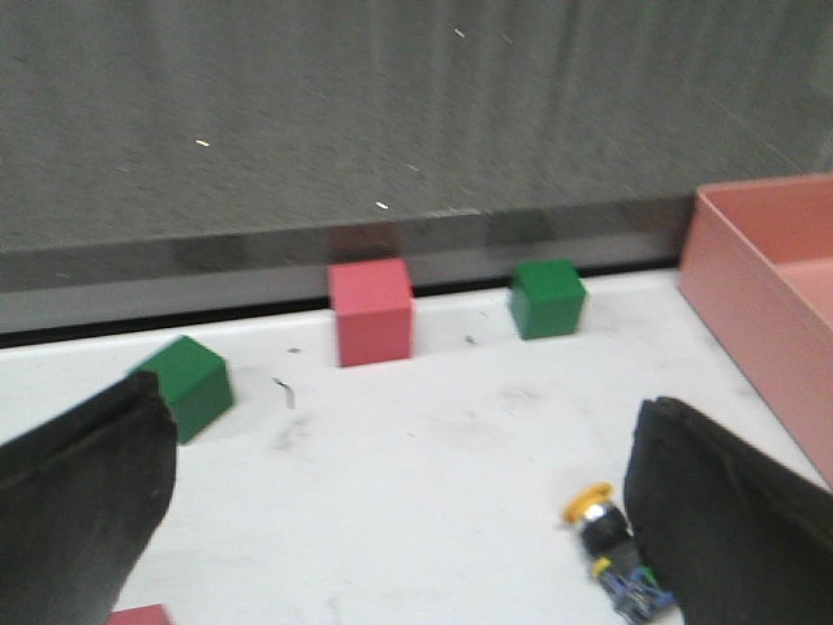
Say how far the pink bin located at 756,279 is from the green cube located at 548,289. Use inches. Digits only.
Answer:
5.9
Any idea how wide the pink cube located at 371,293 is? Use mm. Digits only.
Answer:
58
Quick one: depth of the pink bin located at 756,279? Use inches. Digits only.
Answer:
18.7
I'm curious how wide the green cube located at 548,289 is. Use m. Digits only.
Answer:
0.062
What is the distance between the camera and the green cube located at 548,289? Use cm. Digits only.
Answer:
51.4
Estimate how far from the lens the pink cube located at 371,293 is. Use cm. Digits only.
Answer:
49.0
